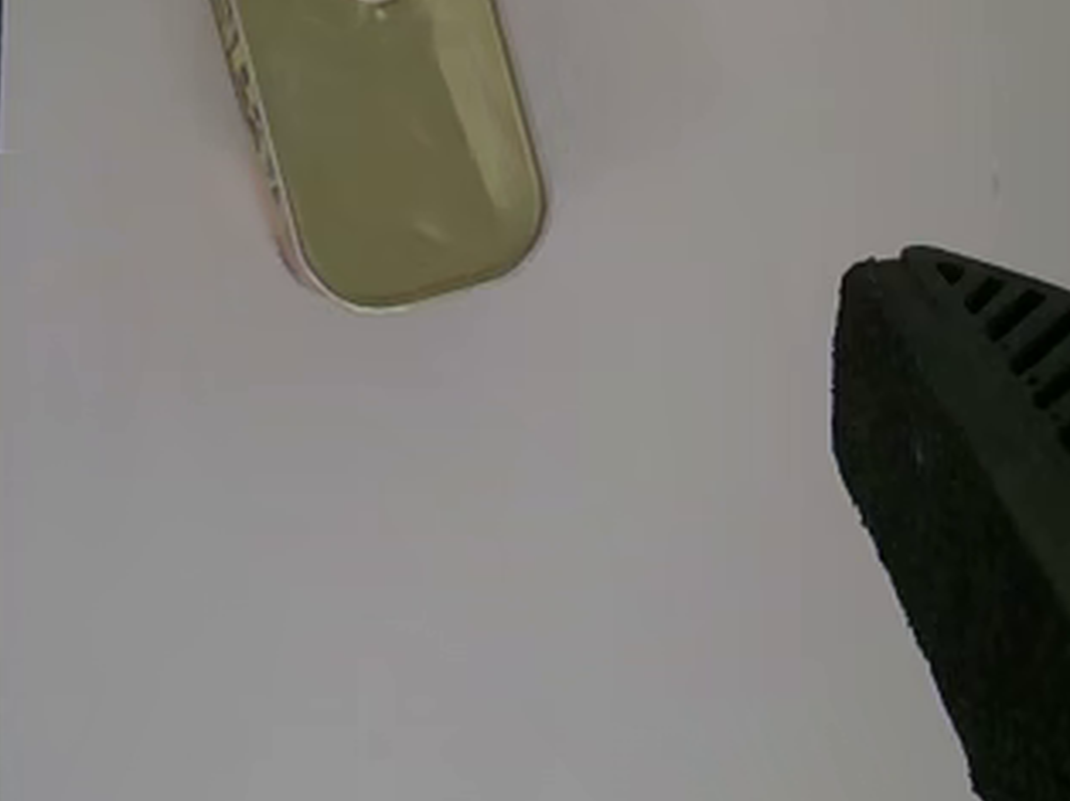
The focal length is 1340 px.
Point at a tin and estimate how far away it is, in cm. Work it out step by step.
Location: (379, 93)
Edge pixels: (239, 100), (502, 30)
Size in the image = √((502 - 239)² + (100 - 30)²) = 272 px
Physical size ≈ 5.8 cm
Distance from the camera = focal length × physical size / size in the image = 1340 × 5.8 / 272 = 28.6 cm
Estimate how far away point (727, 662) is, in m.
0.347
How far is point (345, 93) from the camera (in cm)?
28.1
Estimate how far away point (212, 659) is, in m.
0.313
